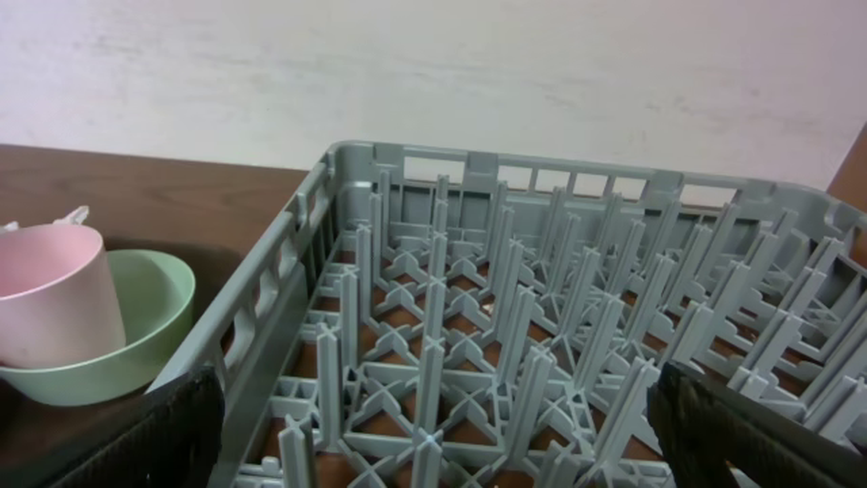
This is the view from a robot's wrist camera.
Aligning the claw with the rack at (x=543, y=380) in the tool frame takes 0.059 m to the right and 0.091 m down.
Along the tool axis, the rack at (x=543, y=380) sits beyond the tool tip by 0.108 m.
